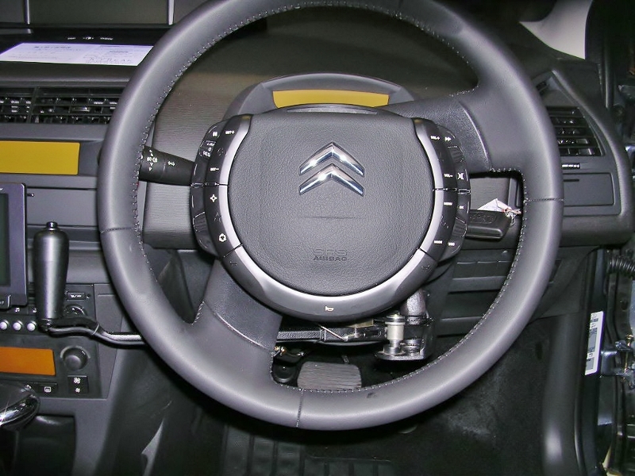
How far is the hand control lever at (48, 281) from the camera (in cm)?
66.0
